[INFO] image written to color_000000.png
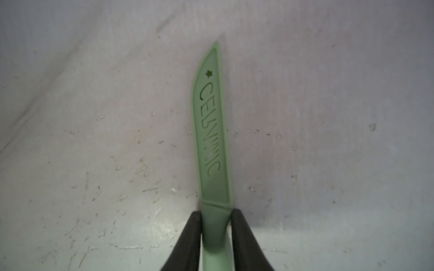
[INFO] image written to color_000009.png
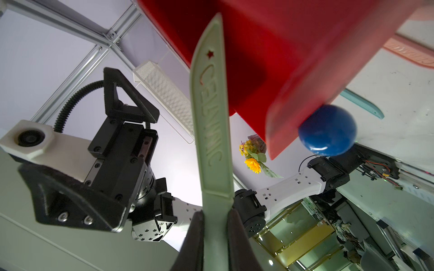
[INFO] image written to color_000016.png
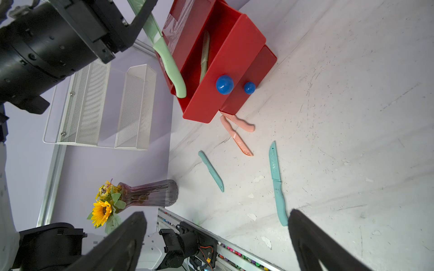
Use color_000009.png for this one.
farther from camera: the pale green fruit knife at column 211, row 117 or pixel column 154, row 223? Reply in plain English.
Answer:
That's pixel column 154, row 223.
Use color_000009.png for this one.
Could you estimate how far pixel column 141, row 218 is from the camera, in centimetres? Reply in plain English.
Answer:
Somewhere near 27.4 cm.
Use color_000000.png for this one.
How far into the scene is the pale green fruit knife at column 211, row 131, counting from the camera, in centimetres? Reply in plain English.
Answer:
Looks like 8.8 cm.
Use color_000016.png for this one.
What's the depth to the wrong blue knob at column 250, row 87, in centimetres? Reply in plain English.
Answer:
The depth is 39.9 cm.
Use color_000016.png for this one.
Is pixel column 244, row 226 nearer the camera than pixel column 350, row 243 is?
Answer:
no
